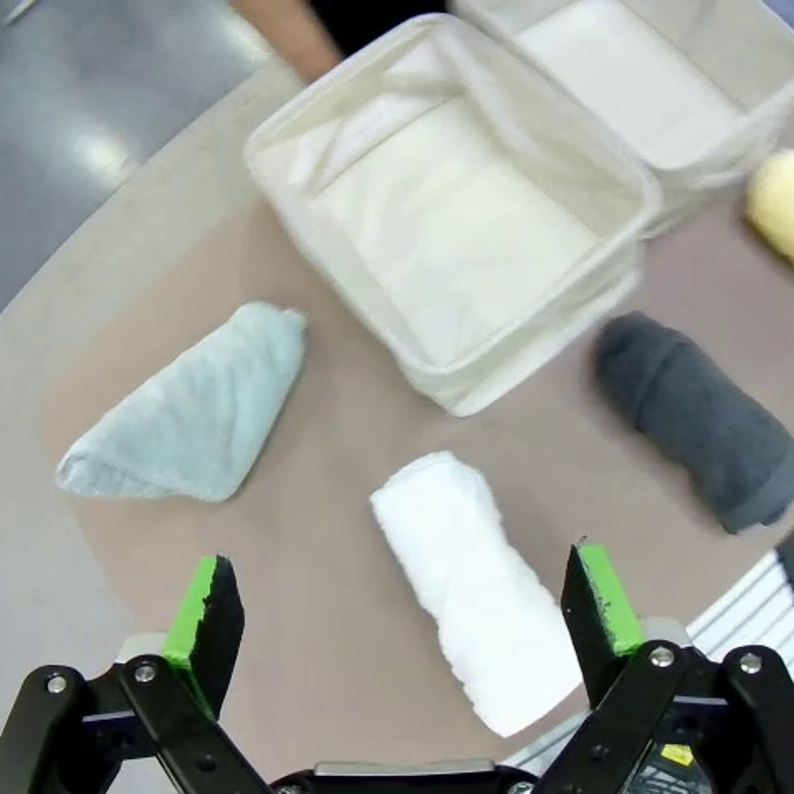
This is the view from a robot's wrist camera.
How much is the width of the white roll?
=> roughly 3.2 inches
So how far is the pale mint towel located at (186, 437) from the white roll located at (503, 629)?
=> roughly 11.2 inches
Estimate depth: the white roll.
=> roughly 16.5 inches
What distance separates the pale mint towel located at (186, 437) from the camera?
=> roughly 17.7 inches
